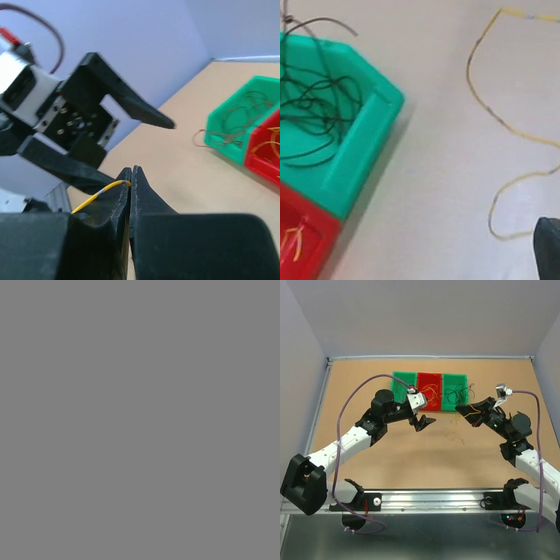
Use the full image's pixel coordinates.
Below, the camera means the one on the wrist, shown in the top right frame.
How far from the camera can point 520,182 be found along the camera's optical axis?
38.7 cm

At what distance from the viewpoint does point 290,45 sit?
40.8 cm

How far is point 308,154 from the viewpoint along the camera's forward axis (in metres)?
0.43

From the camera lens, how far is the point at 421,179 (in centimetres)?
40.4

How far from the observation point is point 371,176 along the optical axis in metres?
0.41

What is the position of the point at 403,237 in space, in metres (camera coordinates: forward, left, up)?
(0.380, 0.013, -0.076)

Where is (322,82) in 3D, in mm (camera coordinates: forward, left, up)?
(430, 84, 49)

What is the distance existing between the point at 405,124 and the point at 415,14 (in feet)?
0.44

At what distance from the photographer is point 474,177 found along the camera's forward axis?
1.302 ft

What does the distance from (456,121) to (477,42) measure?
91 millimetres

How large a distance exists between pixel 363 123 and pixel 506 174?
120 millimetres

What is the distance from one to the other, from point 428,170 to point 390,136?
5.0cm

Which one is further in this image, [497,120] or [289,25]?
[289,25]

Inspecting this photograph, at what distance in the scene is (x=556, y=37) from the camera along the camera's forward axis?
45.9cm

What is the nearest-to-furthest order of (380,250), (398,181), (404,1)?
(380,250) < (398,181) < (404,1)

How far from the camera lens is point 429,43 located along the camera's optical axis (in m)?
0.48

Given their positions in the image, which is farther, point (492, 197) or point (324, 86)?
point (324, 86)
